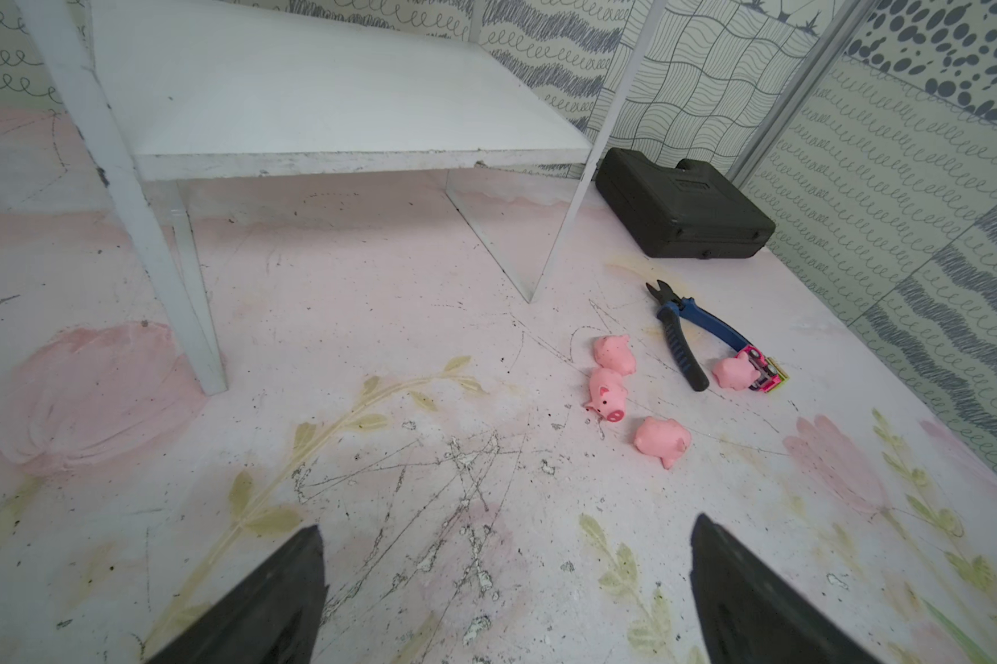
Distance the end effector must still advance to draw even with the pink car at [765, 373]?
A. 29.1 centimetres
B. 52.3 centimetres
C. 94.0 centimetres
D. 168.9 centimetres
A.
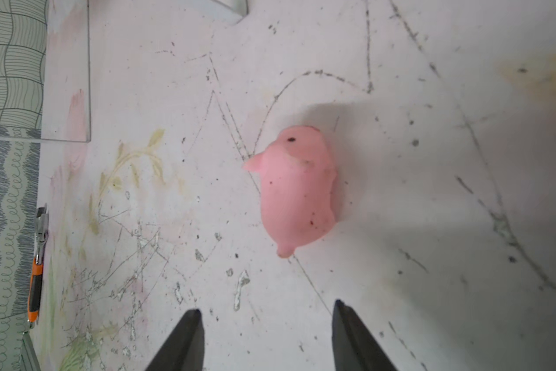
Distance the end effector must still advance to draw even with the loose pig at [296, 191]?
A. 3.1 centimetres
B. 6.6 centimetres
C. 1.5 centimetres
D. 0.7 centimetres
A.
